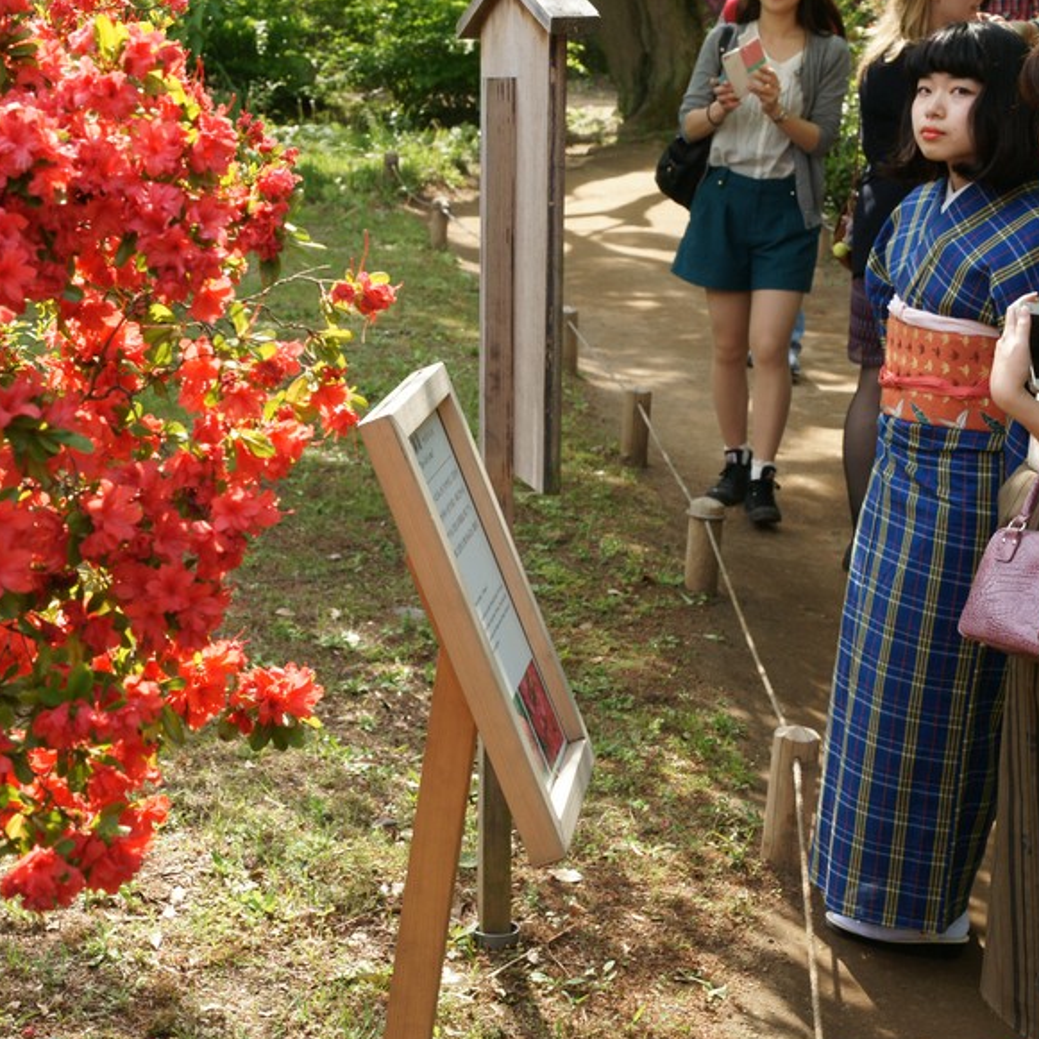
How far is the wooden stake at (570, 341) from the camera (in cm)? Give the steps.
Edge pixels: (569, 306), (569, 377)
Physical size: about 25.7 cm
Apparent size = 377 - 306 = 71 px
Focal length: about 2860 px
Distance from the camera = focal length * physical size / apparent size = 2860 * 25.7 / 71 = 1035.2 cm
